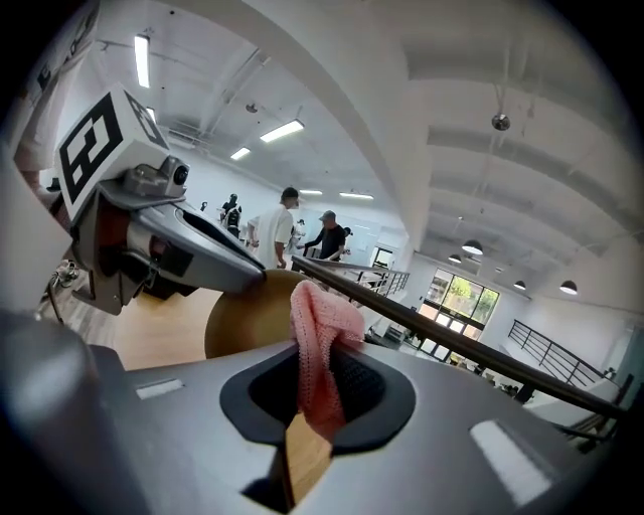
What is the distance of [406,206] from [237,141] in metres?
5.612

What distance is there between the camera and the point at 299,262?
1092mm

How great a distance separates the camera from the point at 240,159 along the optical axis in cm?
483.0

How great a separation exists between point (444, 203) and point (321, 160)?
4.193 metres

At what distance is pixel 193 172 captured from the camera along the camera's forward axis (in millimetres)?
3928

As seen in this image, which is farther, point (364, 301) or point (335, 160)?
point (335, 160)

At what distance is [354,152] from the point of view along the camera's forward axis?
11.582 ft

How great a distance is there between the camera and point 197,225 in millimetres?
121

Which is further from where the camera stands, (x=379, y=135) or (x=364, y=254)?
(x=364, y=254)

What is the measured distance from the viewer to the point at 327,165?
4.608 meters

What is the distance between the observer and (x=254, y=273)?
12.0cm

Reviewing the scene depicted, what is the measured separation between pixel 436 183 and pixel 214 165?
720.7 cm

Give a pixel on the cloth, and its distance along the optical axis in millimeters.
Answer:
(319, 332), 91 millimeters

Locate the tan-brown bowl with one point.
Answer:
[247,317]

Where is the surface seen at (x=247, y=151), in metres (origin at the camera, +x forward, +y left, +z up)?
(3.397, 2.015, 3.024)

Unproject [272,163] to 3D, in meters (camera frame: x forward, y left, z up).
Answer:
(5.389, 1.961, 3.979)

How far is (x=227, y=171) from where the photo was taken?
473.5cm

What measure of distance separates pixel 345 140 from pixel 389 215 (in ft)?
10.432

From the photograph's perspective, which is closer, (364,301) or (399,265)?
(364,301)
